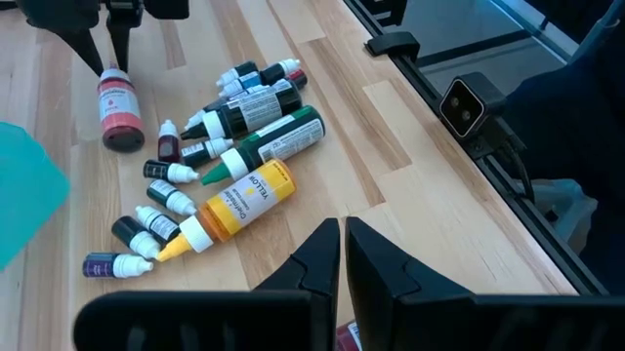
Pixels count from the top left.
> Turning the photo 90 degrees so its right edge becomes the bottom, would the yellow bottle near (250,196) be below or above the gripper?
Above
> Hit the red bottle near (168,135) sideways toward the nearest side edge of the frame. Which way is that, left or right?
Left
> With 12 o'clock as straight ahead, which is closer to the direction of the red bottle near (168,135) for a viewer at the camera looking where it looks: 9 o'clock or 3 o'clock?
9 o'clock
